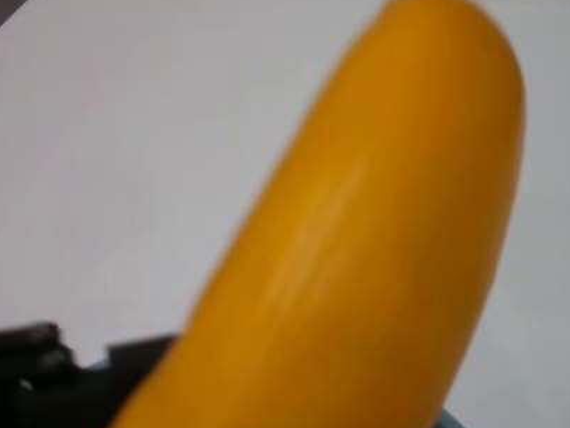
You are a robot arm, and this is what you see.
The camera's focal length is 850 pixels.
Prompt: More than 40 centimeters between the camera and the surface at (31,71)? Return JSON.
Response: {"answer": true}

Prompt: Where along the depth axis is the surface at (214,190), counting from the camera (cm)? Return JSON.
Response: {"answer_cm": 42.9}

Prompt: Please report the distance between the lens and the surface at (254,11). Report lengths in cm. Return JSON.
Response: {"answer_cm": 54.1}

Prompt: How much deeper does the surface at (147,13) sit in the image than the surface at (72,151) (cm)? Return JSON.
Response: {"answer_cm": 9.2}

